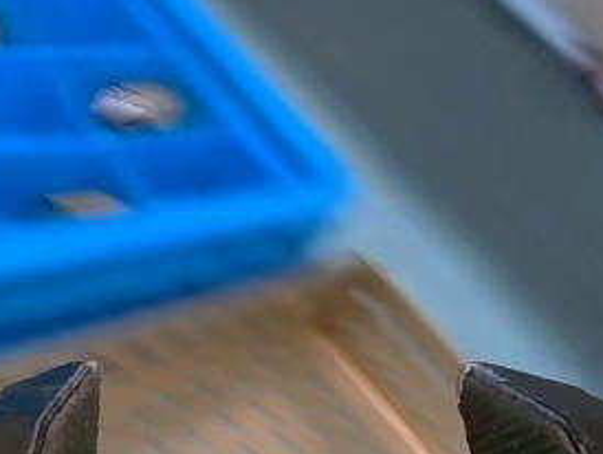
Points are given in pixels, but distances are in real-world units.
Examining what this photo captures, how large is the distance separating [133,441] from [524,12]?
533mm

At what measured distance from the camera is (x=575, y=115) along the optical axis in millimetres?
607

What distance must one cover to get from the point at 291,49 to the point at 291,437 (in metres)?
0.27

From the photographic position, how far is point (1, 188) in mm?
268

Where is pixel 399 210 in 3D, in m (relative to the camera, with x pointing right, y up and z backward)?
(0.044, 0.007, -0.419)

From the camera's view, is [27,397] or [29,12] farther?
[29,12]

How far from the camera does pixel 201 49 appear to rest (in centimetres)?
35.5

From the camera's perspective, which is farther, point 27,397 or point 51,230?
point 51,230

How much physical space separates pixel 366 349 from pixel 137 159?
0.353ft

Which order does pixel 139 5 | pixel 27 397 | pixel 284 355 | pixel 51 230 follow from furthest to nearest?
pixel 139 5 > pixel 284 355 > pixel 51 230 > pixel 27 397

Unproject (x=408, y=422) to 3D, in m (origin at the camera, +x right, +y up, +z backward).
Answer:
(0.037, -0.069, -0.309)

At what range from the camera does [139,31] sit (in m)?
0.37

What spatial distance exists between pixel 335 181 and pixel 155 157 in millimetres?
65

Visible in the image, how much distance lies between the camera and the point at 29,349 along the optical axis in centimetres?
23.0

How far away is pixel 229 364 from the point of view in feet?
0.94

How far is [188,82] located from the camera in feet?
1.15

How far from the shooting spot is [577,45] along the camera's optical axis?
2.159 ft

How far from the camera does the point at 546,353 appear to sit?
0.38 m

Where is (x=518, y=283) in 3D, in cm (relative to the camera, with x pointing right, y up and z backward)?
(9.8, -2.7, -41.7)

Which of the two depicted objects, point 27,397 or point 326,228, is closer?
point 27,397

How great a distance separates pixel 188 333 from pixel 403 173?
0.20 meters

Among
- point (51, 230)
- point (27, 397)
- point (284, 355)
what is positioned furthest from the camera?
point (284, 355)

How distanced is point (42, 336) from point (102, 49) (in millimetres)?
147
